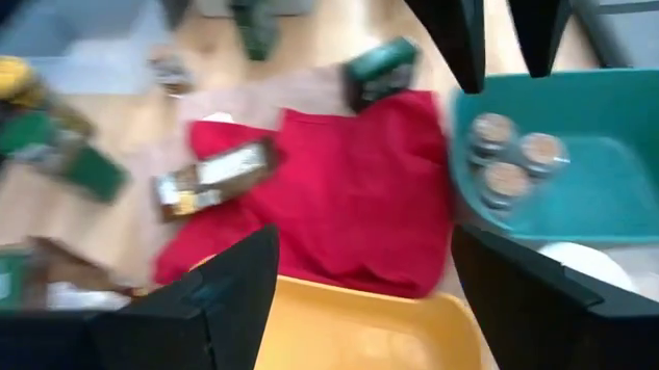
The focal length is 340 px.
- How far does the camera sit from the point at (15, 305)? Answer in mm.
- Around 289mm.
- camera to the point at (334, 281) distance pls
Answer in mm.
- 286mm.
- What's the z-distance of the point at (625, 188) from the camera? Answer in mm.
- That's 323mm.
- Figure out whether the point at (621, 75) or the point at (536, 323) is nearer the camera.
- That would be the point at (536, 323).
